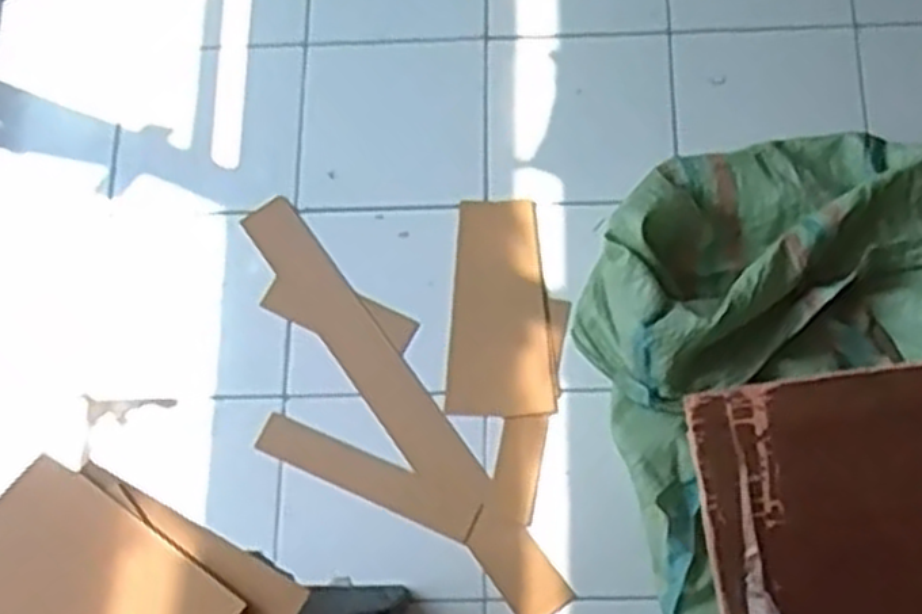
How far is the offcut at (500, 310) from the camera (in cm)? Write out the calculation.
Opposite edges: (514, 200), (502, 419)
Actual size ≈ 33.2 cm
Size in pixels = √((514 − 502)² + (419 − 200)²) = 219 px
Focal length ≈ 1010 px
Depth = focal length × actual size ÷ size in pixels = 1010 × 33.2 ÷ 219 = 153.1 cm
